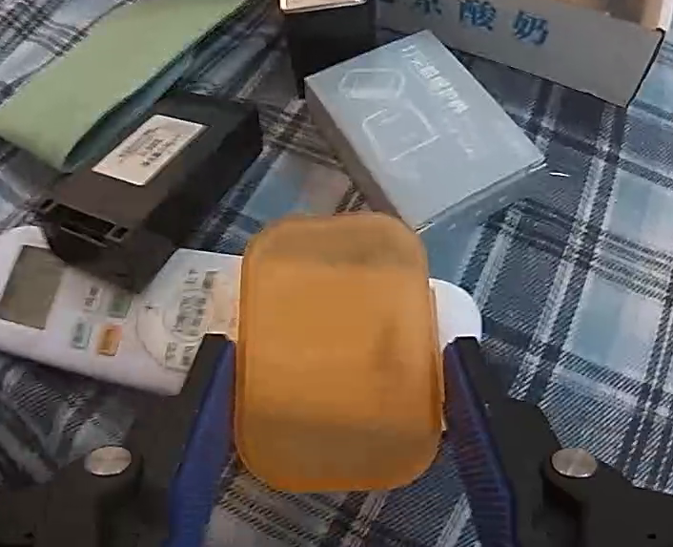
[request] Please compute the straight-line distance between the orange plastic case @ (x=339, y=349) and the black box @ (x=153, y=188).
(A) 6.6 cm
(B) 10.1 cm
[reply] (A)
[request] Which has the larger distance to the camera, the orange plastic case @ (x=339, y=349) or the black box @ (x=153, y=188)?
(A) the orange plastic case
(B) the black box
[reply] (B)
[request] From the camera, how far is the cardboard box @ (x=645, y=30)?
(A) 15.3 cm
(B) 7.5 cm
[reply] (A)
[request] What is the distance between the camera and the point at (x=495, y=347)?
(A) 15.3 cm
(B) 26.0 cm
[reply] (A)
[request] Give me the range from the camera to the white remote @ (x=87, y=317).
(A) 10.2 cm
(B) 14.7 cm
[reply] (B)
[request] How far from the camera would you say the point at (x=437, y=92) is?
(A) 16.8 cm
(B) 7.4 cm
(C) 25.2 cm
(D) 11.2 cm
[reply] (A)
